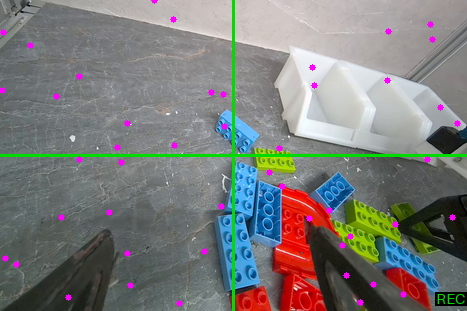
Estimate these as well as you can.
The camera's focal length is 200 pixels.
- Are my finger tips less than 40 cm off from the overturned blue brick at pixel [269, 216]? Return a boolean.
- True
